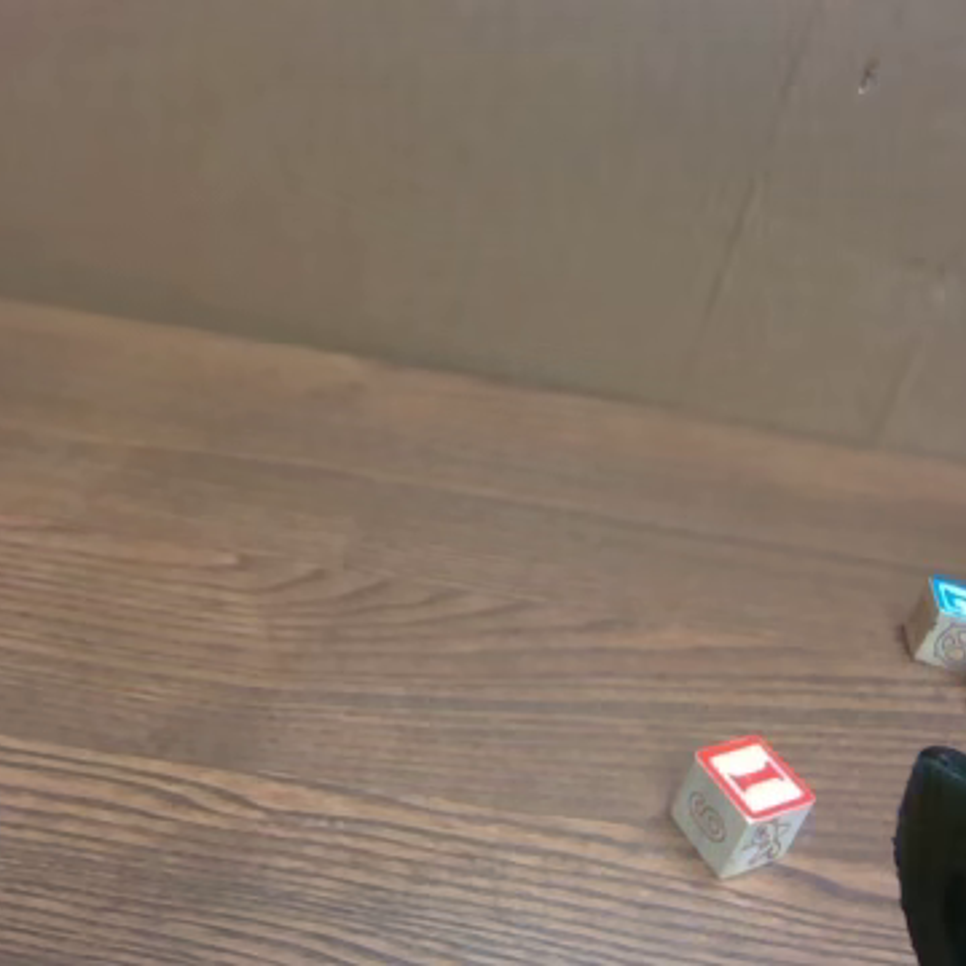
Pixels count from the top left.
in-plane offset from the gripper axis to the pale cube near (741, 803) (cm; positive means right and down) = 10.0, 14.2
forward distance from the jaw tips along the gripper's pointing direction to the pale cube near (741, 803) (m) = 0.135
